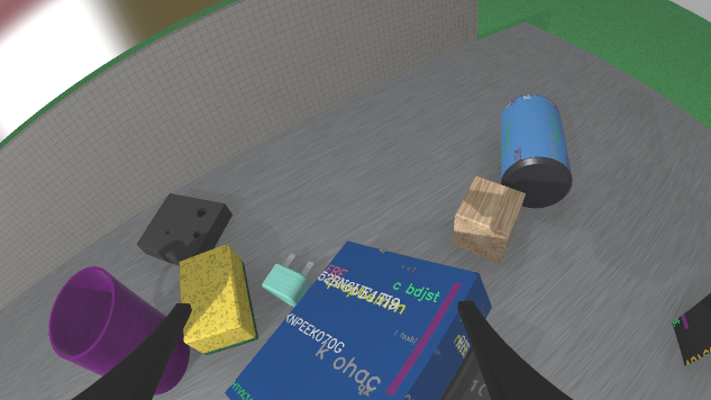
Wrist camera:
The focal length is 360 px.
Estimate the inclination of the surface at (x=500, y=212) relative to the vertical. About 90 degrees
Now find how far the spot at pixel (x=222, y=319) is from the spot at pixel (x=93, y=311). About 13.9 centimetres
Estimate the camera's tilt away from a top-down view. About 40 degrees
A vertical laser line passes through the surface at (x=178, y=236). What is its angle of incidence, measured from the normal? About 0 degrees
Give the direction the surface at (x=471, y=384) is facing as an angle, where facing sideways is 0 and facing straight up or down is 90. About 90 degrees
